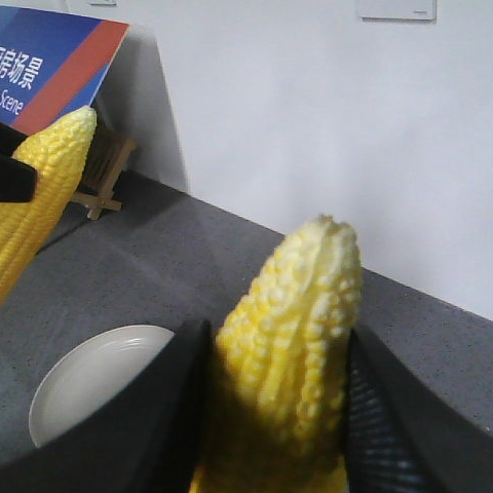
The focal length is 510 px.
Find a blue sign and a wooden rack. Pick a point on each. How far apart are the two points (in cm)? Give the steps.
Blue sign: at (35, 68), depth ≈ 92.0 cm
Wooden rack: at (103, 168), depth ≈ 101.0 cm
Gap in the image plane ≈ 19.2 cm
Depth gap = 101.0 - 92.0 = 9.0 cm
Total distance = √(gap in the image plane² + depth gap²) = √(19.2² + 9.0²) = 21.2 cm
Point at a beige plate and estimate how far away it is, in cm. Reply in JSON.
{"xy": [91, 379], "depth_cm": 63.5}
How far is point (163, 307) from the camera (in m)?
0.74
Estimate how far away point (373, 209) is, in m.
0.69
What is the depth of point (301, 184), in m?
0.76
